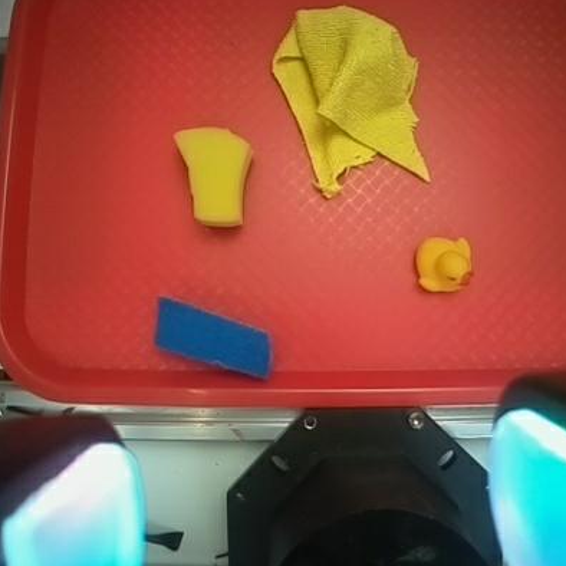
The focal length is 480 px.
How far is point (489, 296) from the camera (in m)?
0.289
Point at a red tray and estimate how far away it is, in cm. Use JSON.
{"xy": [40, 161], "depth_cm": 29.3}
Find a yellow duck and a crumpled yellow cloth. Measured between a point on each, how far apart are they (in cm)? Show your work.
Yellow duck: pixel (443, 266), depth ≈ 26.6 cm
Crumpled yellow cloth: pixel (351, 89), depth ≈ 26.9 cm
Gap across the image ≈ 11.3 cm
Depth gap = 26.9 - 26.6 = 0.3 cm
Distance = √(gap across the image² + depth gap²) = √(11.3² + 0.3²) = 11.3 cm
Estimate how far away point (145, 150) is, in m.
0.294
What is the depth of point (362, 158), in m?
0.293
